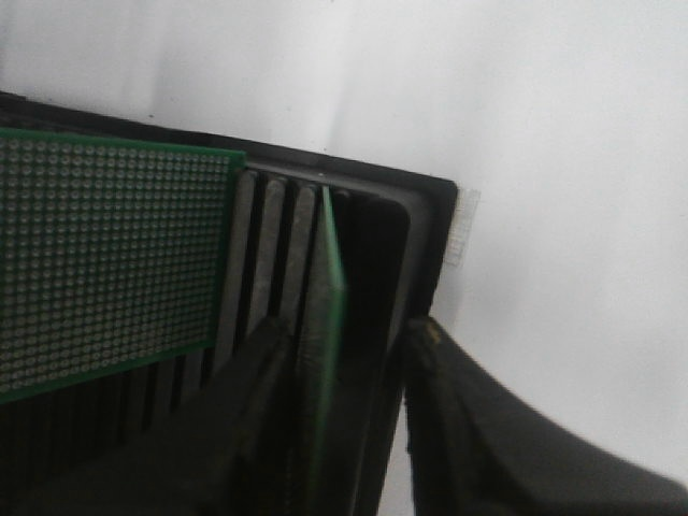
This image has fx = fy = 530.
spatial distance point [568, 353] to point [76, 406] (inches) = 6.4
sensor-to-point [52, 112] distance (inches) = 7.8
point [290, 453] depth (from camera) (inches) = 4.0
depth diff point [76, 406] - point [602, 29] (inches) = 1.0
depth reading for point [568, 353] (inches) = 6.3
point [302, 344] / point [5, 27] distance (inches) = 7.6
